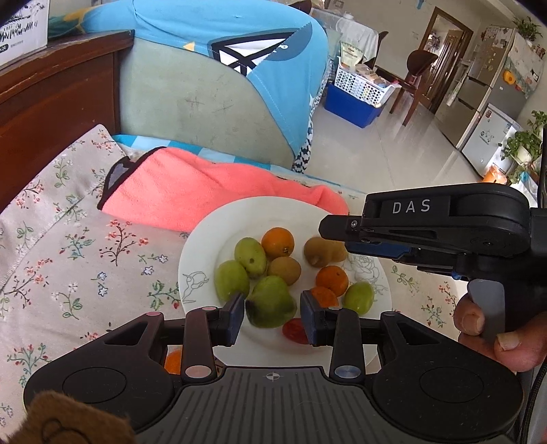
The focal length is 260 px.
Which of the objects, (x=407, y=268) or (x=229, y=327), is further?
(x=407, y=268)

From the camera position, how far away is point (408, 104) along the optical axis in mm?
2080

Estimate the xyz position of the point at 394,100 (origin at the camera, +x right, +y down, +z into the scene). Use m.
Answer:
(1.240, -1.406, 2.159)

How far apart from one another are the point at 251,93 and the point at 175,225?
205mm

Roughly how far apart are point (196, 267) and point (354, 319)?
150 mm

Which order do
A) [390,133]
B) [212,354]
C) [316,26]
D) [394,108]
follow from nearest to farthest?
[212,354] < [316,26] < [390,133] < [394,108]

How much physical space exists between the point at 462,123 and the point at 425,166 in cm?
151.6

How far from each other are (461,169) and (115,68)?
2508 mm

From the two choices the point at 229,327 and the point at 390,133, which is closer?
the point at 229,327

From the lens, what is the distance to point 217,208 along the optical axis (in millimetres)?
255

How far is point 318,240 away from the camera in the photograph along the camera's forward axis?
239mm

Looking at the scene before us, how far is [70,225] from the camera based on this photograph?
212 millimetres

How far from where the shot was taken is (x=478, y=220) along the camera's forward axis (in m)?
0.07

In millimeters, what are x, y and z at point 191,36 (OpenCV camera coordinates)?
(-110, -268, 250)

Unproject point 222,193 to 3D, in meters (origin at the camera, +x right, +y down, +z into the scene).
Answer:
(-0.055, -0.046, 0.268)

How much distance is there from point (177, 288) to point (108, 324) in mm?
69

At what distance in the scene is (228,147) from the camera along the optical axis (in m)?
0.37

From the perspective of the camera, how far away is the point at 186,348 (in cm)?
7.2

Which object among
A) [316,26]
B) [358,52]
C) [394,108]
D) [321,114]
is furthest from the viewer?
[394,108]

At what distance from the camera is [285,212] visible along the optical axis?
28.2 centimetres

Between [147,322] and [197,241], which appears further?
[197,241]

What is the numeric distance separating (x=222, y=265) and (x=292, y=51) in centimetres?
26.8

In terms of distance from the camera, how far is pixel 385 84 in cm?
129.9
